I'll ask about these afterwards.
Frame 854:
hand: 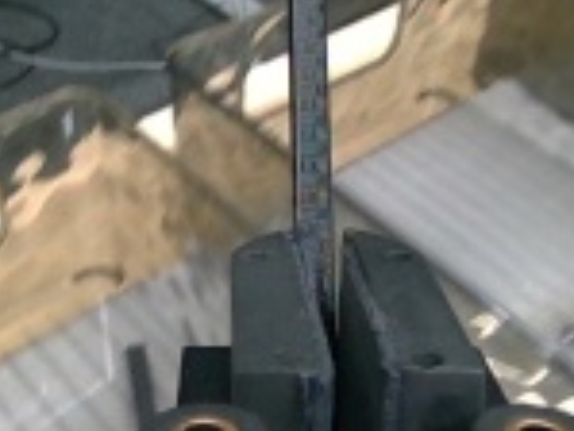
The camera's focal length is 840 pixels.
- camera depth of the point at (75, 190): 26.4 cm
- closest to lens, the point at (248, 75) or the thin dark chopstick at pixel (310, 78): the thin dark chopstick at pixel (310, 78)
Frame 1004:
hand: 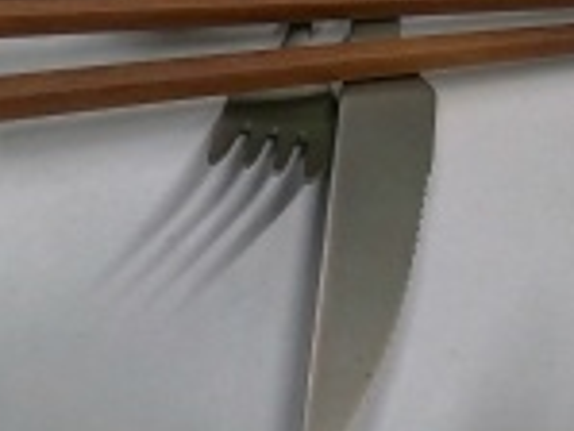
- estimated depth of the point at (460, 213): 17.0 cm
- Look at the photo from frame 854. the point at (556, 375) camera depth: 27.5 cm
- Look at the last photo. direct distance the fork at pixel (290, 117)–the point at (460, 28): 5.6 cm
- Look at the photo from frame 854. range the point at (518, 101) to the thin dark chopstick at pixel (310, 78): 27.1 cm
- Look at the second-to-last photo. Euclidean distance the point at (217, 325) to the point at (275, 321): 16.6 cm
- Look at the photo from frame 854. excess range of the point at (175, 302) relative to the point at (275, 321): 17.9 cm
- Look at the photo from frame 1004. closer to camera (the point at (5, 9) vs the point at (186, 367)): the point at (186, 367)
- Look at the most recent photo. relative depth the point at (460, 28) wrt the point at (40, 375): 7.0 cm
